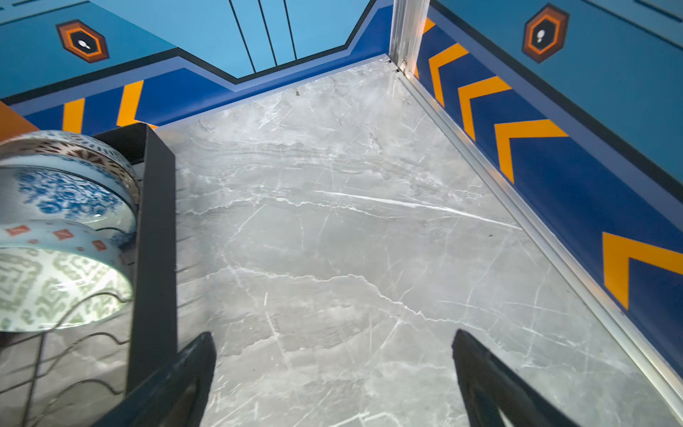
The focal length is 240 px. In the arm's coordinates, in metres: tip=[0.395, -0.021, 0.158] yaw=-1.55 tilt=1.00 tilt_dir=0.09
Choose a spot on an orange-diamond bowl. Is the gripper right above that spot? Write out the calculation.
Orange-diamond bowl: pixel (62, 235)
Where the gripper would land: (347, 351)
Offset right in the picture ≈ -0.214 m
Offset up in the picture ≈ 0.072 m
Picture right, in the arm's axes = (cos(yaw), sin(yaw)) = (cos(-1.55), sin(-1.55)) = (0.021, -1.000)
Picture up, in the arm's axes = (-sin(yaw), cos(yaw)) = (1.000, 0.021)
Move = offset right × picture right + offset up × picture up = -0.214 × (0.021, -1.000) + 0.072 × (1.000, 0.021) = (0.068, 0.216) m
New position = tip + move = (0.395, -0.021) + (0.068, 0.216) = (0.463, 0.195) m
Length of the move = √(0.068² + 0.216²) = 0.226 m
Lined up (within 0.02 m)? 0.226 ≥ 0.02, so no
